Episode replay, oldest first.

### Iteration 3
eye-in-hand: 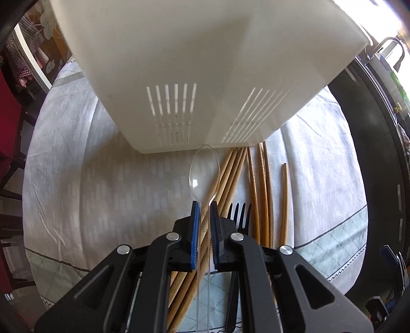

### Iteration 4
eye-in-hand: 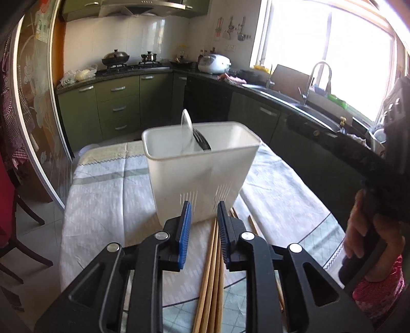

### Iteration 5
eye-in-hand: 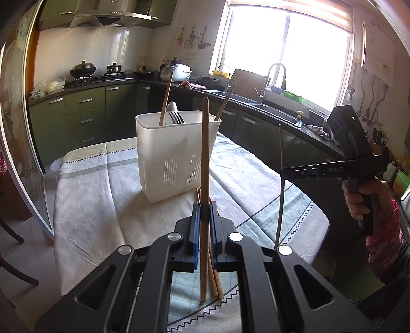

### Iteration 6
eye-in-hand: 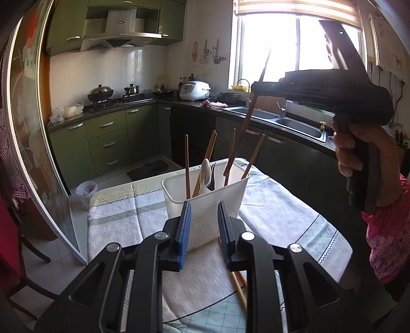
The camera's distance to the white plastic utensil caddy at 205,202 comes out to 229 mm.
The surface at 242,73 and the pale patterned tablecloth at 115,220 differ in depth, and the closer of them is the pale patterned tablecloth at 115,220.
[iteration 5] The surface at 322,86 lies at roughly 1031 mm from the camera.
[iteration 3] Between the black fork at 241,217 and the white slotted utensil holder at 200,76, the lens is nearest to the white slotted utensil holder.
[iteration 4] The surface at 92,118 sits 1243 mm from the camera.
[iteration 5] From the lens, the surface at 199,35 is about 1402 mm away.
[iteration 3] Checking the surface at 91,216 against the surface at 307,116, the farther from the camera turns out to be the surface at 307,116.
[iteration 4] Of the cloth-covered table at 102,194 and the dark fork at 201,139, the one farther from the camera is the cloth-covered table.
